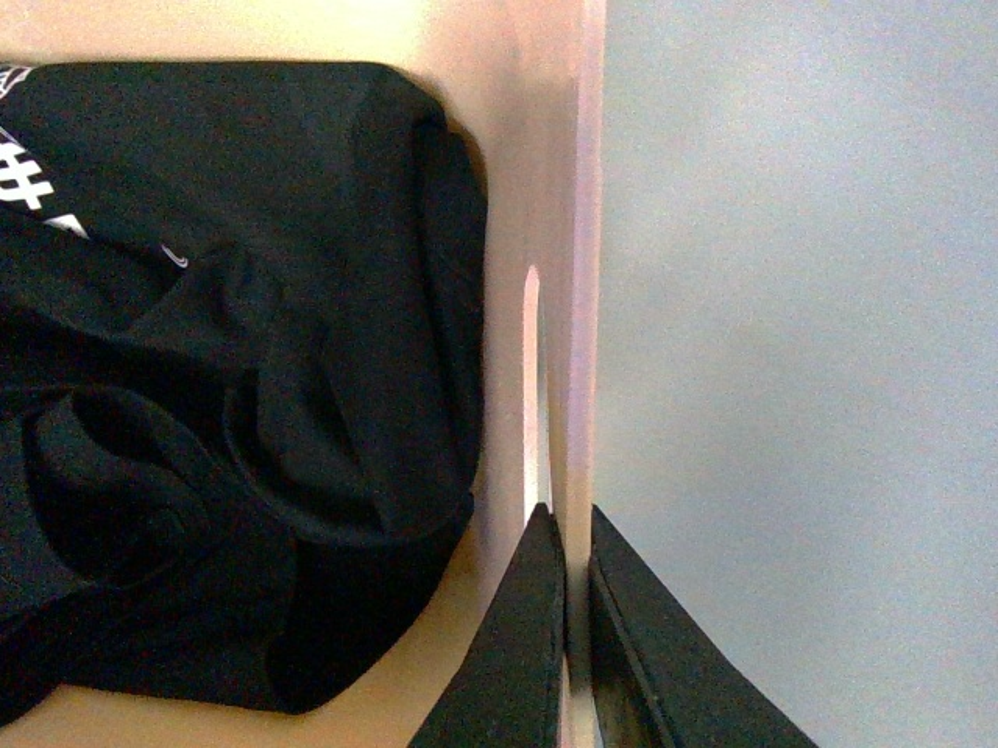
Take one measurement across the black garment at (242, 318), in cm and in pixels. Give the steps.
True size ~ 22.4 cm
Edges: (242, 64), (242, 705)
Apparent size = 705 - 64 = 641 px
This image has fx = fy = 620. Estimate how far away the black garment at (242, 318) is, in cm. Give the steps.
Distance from the camera = focal length * true size / apparent size = 620 * 22.4 / 641 = 21.7 cm
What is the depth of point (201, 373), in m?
0.239
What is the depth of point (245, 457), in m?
0.219
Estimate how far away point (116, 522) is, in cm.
23.2
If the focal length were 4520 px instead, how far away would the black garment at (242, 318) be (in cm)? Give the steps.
Distance from the camera = focal length * true size / apparent size = 4520 * 22.4 / 641 = 158.0 cm
